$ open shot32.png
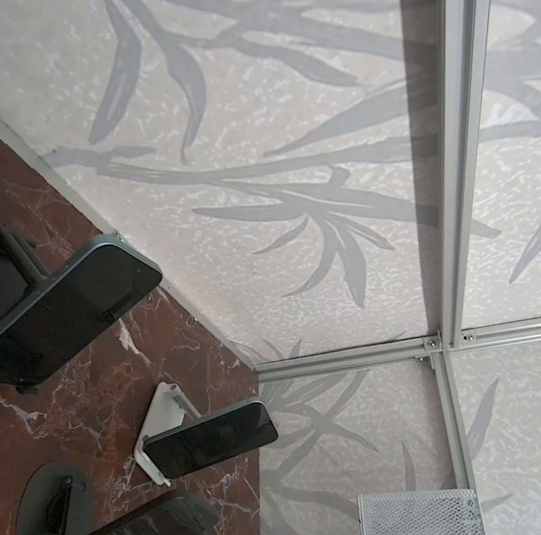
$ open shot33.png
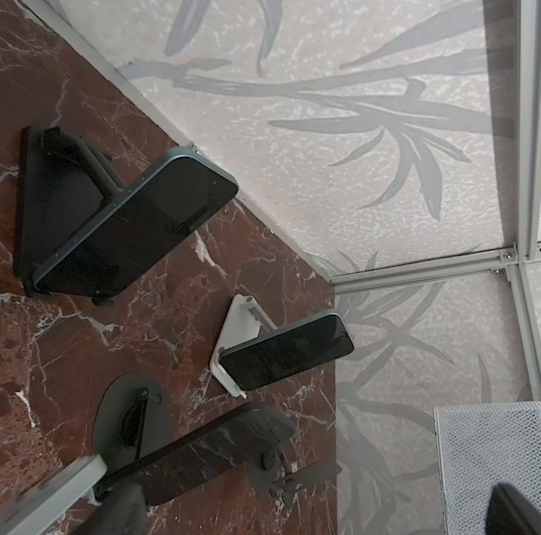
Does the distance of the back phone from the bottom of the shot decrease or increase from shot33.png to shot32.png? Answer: decrease
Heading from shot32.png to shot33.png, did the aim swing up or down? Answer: down
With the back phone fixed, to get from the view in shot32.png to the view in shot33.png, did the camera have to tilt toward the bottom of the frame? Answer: yes
